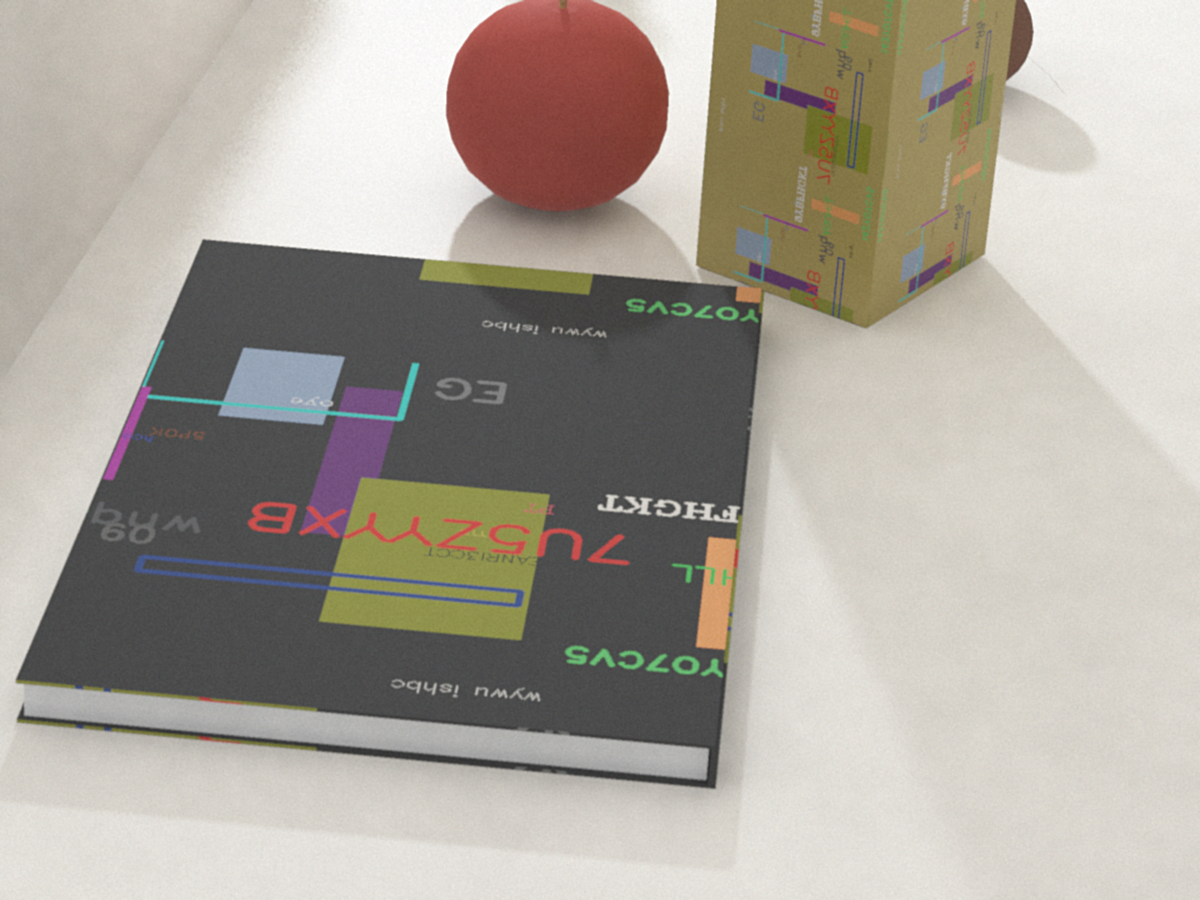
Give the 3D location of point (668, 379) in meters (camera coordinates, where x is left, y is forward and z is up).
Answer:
(-0.019, 1.000, 0.020)

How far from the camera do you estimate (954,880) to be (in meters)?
0.818

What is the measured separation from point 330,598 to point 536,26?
266 millimetres

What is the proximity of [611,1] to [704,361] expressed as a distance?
30.1 cm

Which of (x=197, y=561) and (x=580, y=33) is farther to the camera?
(x=580, y=33)

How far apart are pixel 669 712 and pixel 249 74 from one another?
42.1 cm

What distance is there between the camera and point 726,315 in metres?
1.037

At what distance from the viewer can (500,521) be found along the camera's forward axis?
0.926 metres

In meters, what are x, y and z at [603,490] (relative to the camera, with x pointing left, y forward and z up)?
(-0.001, 0.943, -0.011)

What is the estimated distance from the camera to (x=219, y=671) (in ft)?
2.806

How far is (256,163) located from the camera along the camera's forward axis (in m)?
1.140

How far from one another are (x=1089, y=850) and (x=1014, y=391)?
0.750ft

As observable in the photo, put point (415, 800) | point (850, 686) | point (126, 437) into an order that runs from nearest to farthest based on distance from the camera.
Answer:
point (415, 800), point (850, 686), point (126, 437)

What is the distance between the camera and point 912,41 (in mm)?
1024

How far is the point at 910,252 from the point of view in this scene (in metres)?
1.067

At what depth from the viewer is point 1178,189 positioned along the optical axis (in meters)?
1.163

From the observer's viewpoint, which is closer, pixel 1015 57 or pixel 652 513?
pixel 652 513
